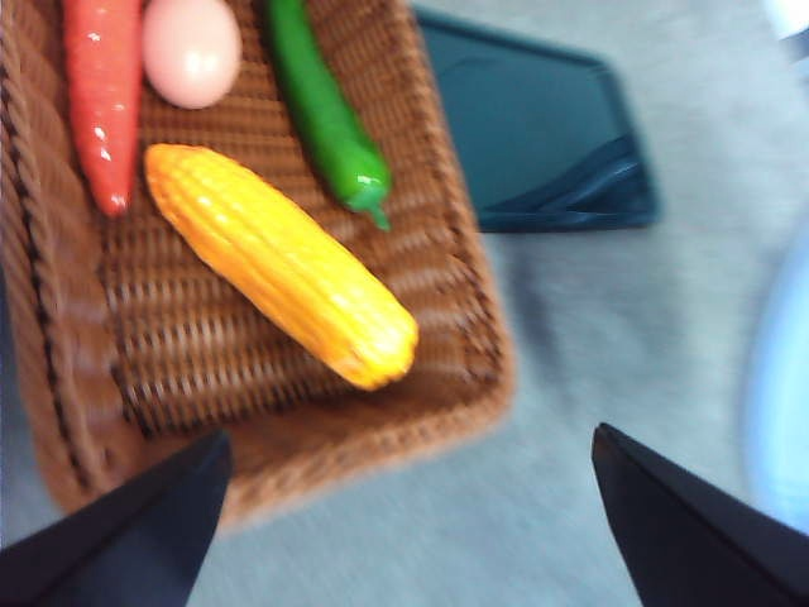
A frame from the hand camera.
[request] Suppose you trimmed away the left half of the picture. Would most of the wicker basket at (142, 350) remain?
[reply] no
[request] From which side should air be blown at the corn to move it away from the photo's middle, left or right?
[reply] right
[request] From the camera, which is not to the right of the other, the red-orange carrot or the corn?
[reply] the red-orange carrot
